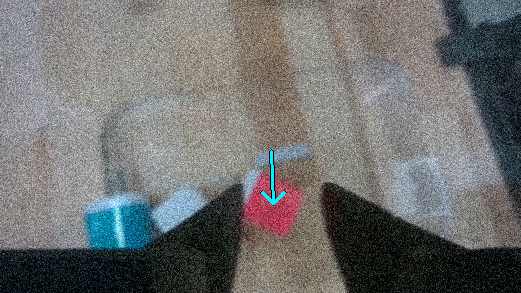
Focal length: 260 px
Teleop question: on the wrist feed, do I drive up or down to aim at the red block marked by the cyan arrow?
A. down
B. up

A. down

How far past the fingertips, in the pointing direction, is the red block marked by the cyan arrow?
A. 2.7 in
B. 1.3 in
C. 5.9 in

B. 1.3 in

